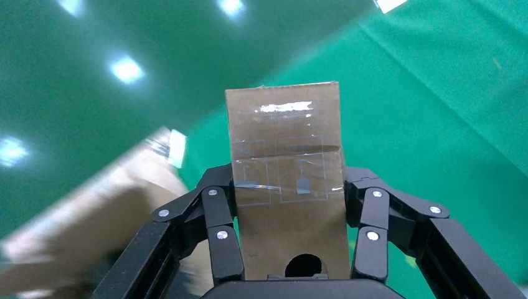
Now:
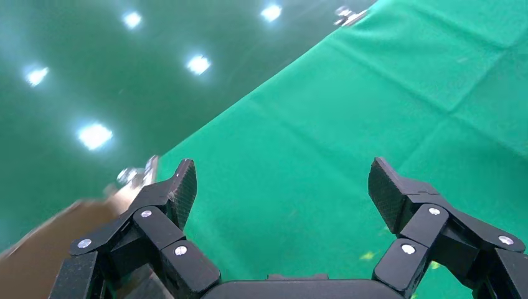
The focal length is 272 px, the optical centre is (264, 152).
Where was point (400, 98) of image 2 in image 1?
[420, 103]
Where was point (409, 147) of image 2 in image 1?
[416, 154]
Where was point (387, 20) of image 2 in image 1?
[430, 11]
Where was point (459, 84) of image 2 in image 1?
[487, 93]
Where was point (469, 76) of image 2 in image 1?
[500, 86]
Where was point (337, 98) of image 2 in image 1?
[358, 95]
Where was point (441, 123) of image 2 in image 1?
[454, 132]
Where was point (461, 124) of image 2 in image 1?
[474, 136]
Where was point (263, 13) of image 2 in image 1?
out of view
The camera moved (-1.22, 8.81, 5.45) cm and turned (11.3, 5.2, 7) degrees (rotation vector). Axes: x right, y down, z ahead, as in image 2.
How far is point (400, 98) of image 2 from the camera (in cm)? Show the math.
Match in image 1: (420, 103)
Lens distortion: small
Without the rotation = (420, 103) rotated by (-11.3, -5.2, -7) degrees = (382, 142)
Parallax in y = 142 − 98 = 44 px
Pixels from centre = 142 − 152 = -10 px
Depth = (focal length × move down − pixels from centre × move ahead) / parallax = (272 × 8.81 − (-10) × 5.45) / 44 = (2396.32 − (-54.5)) / 44 = 2450.82 / 44 = 55.7 cm
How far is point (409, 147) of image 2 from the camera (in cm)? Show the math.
Match in image 1: (416, 154)
Lens distortion: small
Without the rotation = (416, 154) rotated by (-11.3, -5.2, -7) degrees = (389, 190)
Parallax in y = 190 − 147 = 43 px
Pixels from centre = 190 − 152 = 38 px
Depth = (focal length × move down − pixels from centre × move ahead) / parallax = (272 × 8.81 − 38 × 5.45) / 43 = (2396.32 − 207.1) / 43 = 2189.22 / 43 = 50.9 cm
